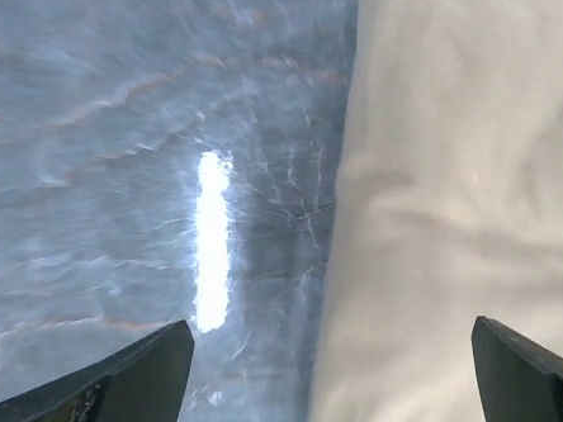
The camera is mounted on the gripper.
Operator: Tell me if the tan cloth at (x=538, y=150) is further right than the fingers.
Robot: Yes
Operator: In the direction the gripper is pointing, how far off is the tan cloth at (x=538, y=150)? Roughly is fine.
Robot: 0.09 meters
